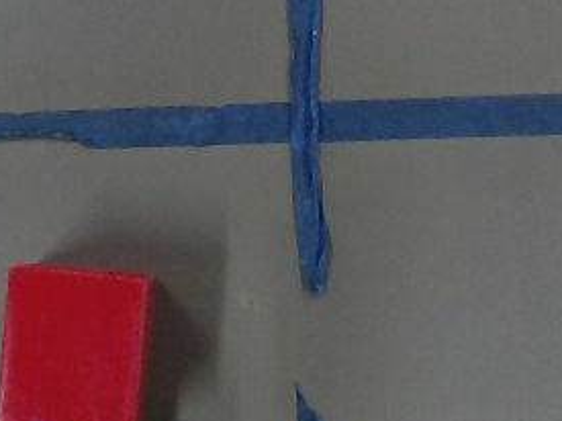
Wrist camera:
Input: What is the depth value of the surface at [15, 125]?
Options: 0.235 m | 0.591 m | 0.937 m | 0.373 m
Output: 0.235 m
Input: I'd like to know the distance between the surface at [313, 409] and the surface at [80, 417].
Options: 0.126 m | 0.063 m | 0.250 m | 0.500 m
Output: 0.063 m
Input: What's the distance from my viewpoint to the surface at [313, 409]?
Options: 0.734 m | 1.292 m | 0.417 m | 0.236 m
Output: 0.236 m
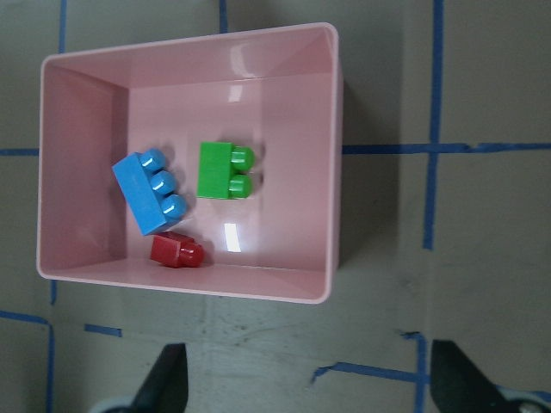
Input: What is the depth value of the surface at [349, 382]?
Options: 0.440 m | 0.703 m
Output: 0.440 m
Input: I'd like to know the distance between the surface at [349, 382] and the surface at [207, 320].
Options: 0.085 m | 0.181 m
Output: 0.181 m
Input: What's the distance from my viewpoint to the surface at [247, 15]?
Options: 0.715 m | 0.314 m | 0.474 m
Output: 0.474 m
